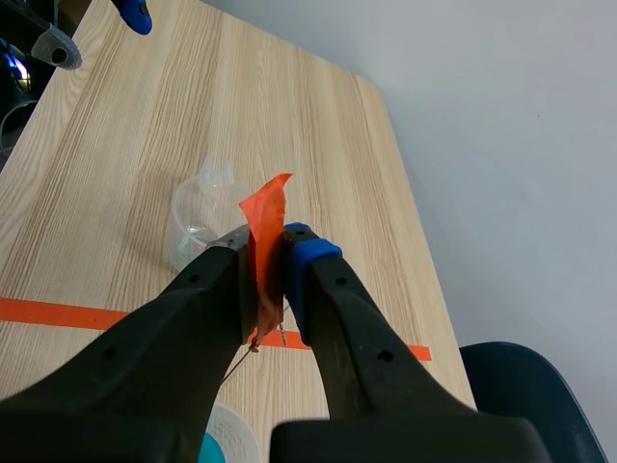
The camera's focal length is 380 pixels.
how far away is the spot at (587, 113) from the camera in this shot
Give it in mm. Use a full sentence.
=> The spot at (587, 113) appears at a camera distance of 765 mm.
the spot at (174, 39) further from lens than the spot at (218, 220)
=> yep
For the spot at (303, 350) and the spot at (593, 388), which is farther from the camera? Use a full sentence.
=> In this photo, of the spot at (303, 350) and the spot at (593, 388), the more distant one is the spot at (593, 388).
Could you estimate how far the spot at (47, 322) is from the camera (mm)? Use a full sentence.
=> In this image, the depth of the spot at (47, 322) is roughly 330 mm.
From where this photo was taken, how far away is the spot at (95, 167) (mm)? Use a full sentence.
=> The distance from the camera to the spot at (95, 167) is 435 mm.
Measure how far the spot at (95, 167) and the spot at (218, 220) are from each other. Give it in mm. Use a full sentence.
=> The spot at (95, 167) and the spot at (218, 220) are 152 mm apart.
